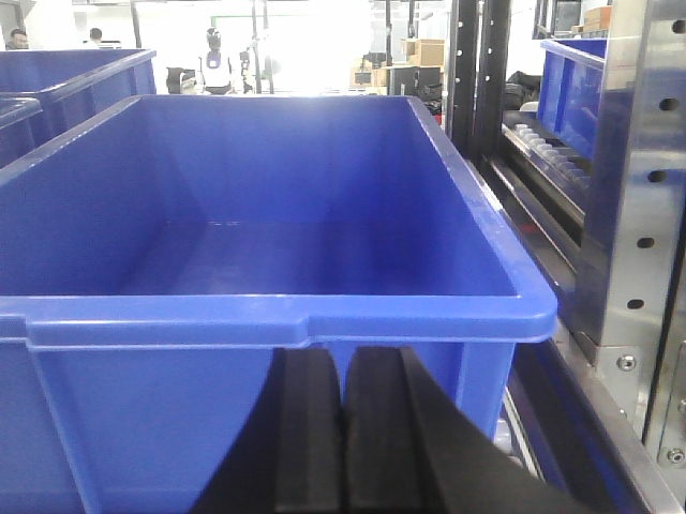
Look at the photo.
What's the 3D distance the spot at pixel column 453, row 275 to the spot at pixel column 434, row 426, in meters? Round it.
approx 0.31 m
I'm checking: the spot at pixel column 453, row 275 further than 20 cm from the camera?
yes
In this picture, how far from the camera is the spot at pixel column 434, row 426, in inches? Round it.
Around 3 in.
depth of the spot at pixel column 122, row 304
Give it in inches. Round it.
I'd estimate 10 in.
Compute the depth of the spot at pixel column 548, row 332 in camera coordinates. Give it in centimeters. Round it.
Depth: 24 cm.
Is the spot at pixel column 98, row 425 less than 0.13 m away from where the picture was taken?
no
